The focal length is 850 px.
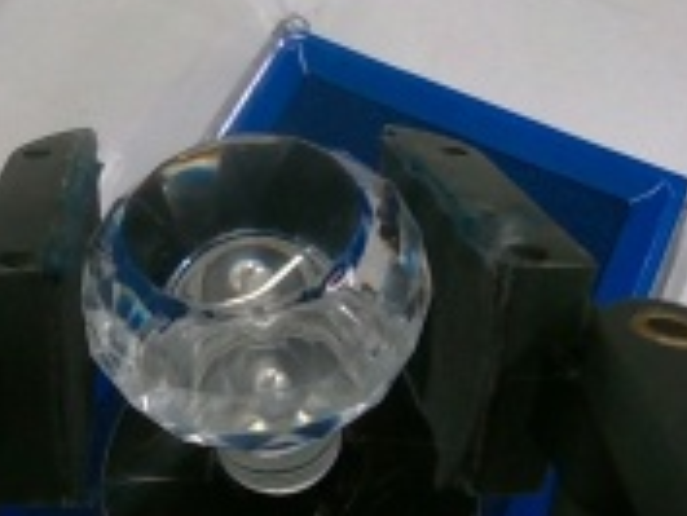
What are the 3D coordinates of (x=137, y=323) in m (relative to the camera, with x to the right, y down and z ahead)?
(-0.021, 0.007, 0.084)

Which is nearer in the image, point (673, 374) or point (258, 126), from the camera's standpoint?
point (673, 374)

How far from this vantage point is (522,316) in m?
0.084

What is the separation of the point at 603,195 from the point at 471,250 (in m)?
0.084

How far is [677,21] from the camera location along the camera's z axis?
0.670 feet

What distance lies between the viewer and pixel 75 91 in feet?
0.604

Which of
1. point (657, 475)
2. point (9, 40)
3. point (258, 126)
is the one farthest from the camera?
point (9, 40)

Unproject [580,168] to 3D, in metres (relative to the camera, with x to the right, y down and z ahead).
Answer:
(0.043, -0.017, 0.167)

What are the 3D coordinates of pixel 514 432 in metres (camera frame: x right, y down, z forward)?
(0.017, 0.018, 0.090)

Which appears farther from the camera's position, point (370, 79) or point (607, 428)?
point (370, 79)

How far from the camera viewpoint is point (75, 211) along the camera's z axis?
9.0 cm

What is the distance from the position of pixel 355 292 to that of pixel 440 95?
93 millimetres

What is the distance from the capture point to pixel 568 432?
86mm

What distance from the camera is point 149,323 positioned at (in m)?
0.084

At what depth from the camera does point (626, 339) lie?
0.082 metres

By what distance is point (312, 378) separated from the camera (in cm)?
8.6

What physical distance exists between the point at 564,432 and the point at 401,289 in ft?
0.068

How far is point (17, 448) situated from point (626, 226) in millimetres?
118

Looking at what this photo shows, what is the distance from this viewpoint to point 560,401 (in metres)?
0.088

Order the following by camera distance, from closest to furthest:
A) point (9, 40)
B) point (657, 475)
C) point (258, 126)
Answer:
point (657, 475)
point (258, 126)
point (9, 40)

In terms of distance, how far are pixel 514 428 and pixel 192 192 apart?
4.1 cm

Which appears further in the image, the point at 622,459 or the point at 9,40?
the point at 9,40

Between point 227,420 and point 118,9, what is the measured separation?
140 mm
